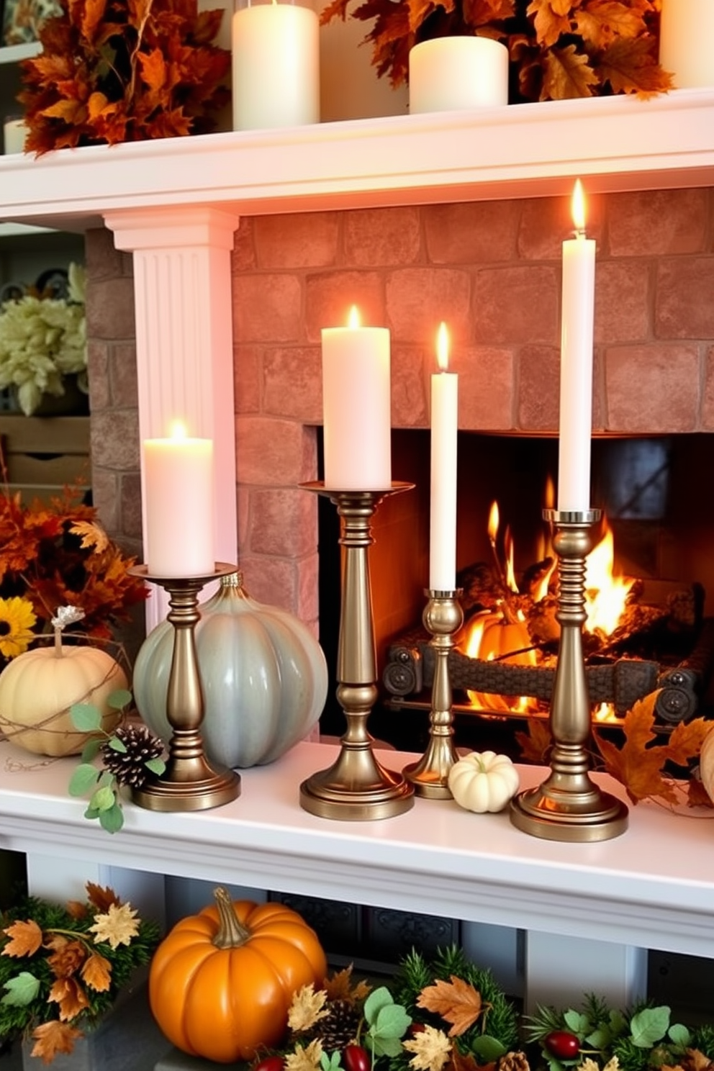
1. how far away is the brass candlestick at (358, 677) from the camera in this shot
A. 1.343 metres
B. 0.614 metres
A
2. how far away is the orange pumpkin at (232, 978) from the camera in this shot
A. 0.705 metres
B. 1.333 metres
B
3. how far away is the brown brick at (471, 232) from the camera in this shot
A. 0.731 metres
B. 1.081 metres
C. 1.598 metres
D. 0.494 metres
C
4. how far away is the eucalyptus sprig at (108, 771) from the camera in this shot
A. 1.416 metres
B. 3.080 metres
A
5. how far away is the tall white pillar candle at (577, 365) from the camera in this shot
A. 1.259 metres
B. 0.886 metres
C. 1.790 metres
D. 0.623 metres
A
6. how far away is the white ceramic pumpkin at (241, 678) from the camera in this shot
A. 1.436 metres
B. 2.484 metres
A
